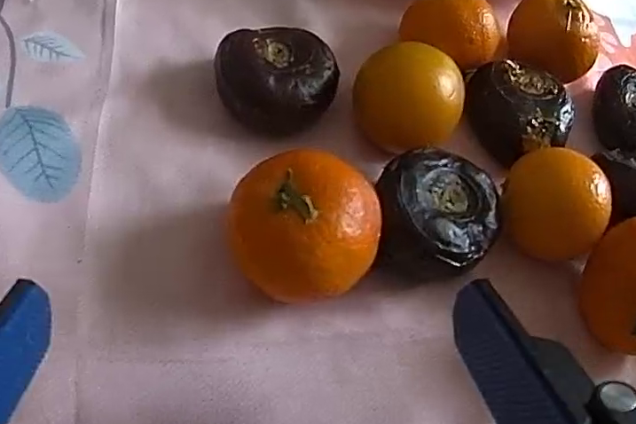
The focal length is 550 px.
farther from lens, the dark wrinkled fruit at pixel <435, 196> or the orange at pixel <306, 220> ... The dark wrinkled fruit
grip width for the orange at pixel <306, 220> ... 0.038m
